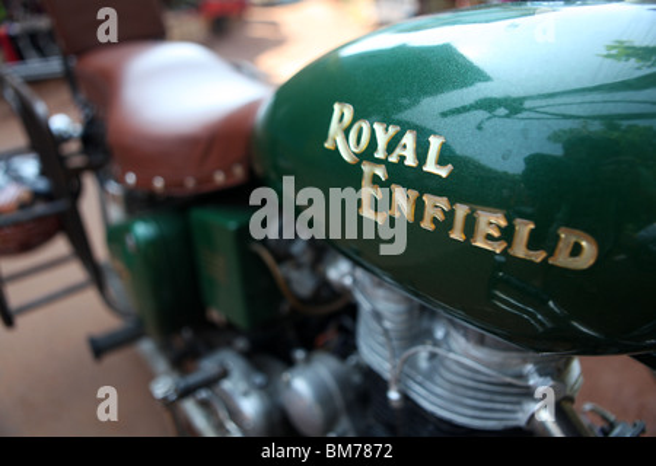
I'm wondering how far the spot at pixel x=650, y=63 is from the green side panel at x=158, y=270. Answer in centimetres. Answer: 60
How far is the green side panel at x=158, y=270 from where the picture was taken, in centimetres? Answer: 93
What's the depth of the brown leather seat at x=172, y=114 in this frame, in centimetres? Answer: 87
depth from camera for the spot at pixel x=247, y=274
Answer in centimetres. Answer: 87
How far is the spot at pixel x=226, y=176 from me, looking through this camera, in centimetres? Answer: 85
Determine the distance from the brown leather seat at x=172, y=114 to the gold 'royal enfield' logo at x=440, y=204. Answer in centimetres. Answer: 39
Depth of the gold 'royal enfield' logo at x=440, y=204 from the viewer, in centimetres? Answer: 59
